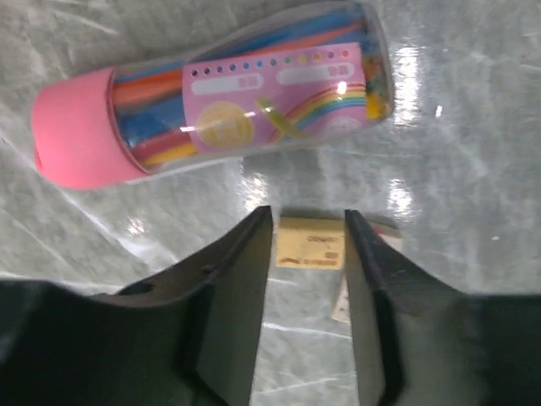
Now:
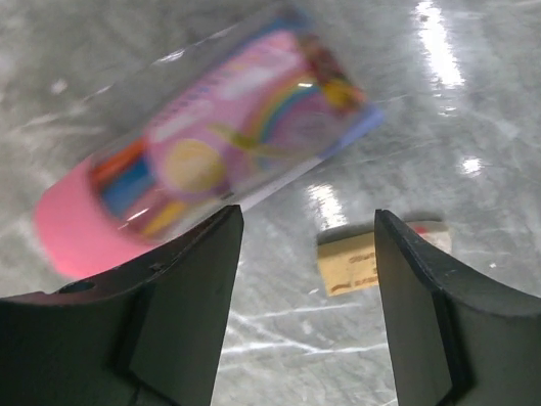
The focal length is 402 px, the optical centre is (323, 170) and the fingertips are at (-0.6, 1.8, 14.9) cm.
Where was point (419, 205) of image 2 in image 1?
[384, 209]
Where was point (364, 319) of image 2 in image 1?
[295, 300]
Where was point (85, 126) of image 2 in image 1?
[99, 23]
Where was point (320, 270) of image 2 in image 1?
[277, 239]
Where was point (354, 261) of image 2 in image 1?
[311, 240]
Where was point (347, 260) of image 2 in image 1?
[305, 237]
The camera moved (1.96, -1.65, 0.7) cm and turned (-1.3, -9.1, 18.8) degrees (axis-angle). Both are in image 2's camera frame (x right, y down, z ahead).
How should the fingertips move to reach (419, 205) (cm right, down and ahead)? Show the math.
In image 1: (384, 209)
Lens distortion: small
Without the rotation = (384, 209) rotated by (1.3, 9.1, -18.8) degrees = (459, 168)
Shift in x = 459 - 419 = 40 px
Pixels from centre = 459 - 323 = 136 px
Depth = (focal length * move right - pixels from centre * move ahead) / shift = (402 * 1.96 - 136 * 0.7) / 40 = (787.92 - 95.2) / 40 = 692.72 / 40 = 17.3 cm
Right of the camera = (x - centre x) * depth / focal length = (419 - 323) * 17.3 / 402 = 4.1 cm
Down from the camera = (y - centre y) * depth / focal length = (205 - 170) * 17.3 / 402 = 1.5 cm
From the fingertips = (right, down, depth) - fingertips = (4.1, 1.5, 17.3) - (-0.6, 1.8, 14.9) = (4.7, -0.3, 2.4) cm
Would the fingertips close on that exact spot? no
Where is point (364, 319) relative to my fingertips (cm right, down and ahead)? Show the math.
In image 1: (295, 300)
Lens distortion: small
Without the rotation = (295, 300) rotated by (1.3, 9.1, -18.8) degrees = (400, 283)
Shift in x = 400 - 364 = 36 px
Pixels from centre = 400 - 323 = 77 px
Depth = (focal length * move right - pixels from centre * move ahead) / shift = (402 * 1.96 - 77 * 0.7) / 36 = (787.92 - 53.9) / 36 = 734.02 / 36 = 20.4 cm
Right of the camera = (x - centre x) * depth / focal length = (364 - 323) * 20.4 / 402 = 2.1 cm
Down from the camera = (y - centre y) * depth / focal length = (319 - 170) * 20.4 / 402 = 7.6 cm
From the fingertips = (right, down, depth) - fingertips = (2.1, 7.6, 20.4) - (-0.6, 1.8, 14.9) = (2.7, 5.8, 5.5) cm
Would the fingertips close on that exact spot? no
